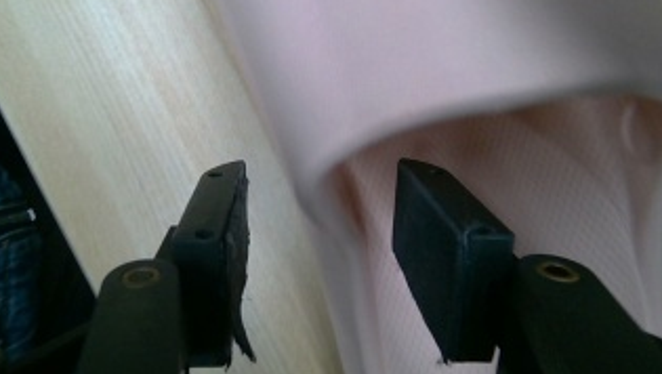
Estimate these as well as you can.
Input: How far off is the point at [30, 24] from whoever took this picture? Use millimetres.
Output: ~149 millimetres
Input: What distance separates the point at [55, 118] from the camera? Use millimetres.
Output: ~152 millimetres
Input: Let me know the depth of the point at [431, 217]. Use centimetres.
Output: ~8.6 centimetres
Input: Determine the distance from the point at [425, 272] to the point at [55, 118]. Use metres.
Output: ~0.138 metres
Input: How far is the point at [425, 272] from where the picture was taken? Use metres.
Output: ~0.089 metres
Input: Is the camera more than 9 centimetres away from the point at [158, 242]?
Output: yep
